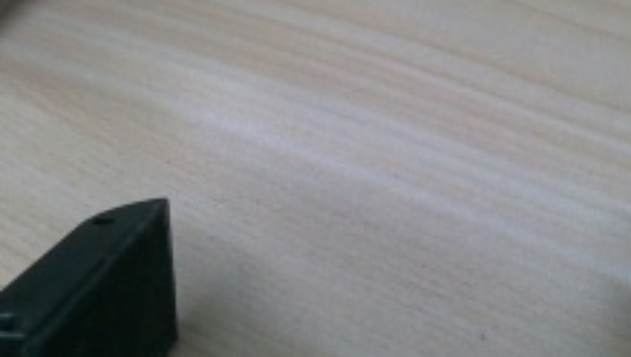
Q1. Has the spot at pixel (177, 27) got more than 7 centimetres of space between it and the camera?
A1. yes

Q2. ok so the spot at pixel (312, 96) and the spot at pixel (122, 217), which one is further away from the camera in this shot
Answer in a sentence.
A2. The more distant is the spot at pixel (312, 96).

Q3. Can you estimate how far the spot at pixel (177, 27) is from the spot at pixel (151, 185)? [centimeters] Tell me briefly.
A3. About 3.8 centimetres apart.

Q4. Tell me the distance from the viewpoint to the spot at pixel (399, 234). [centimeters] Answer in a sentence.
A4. That's 10.9 centimetres.

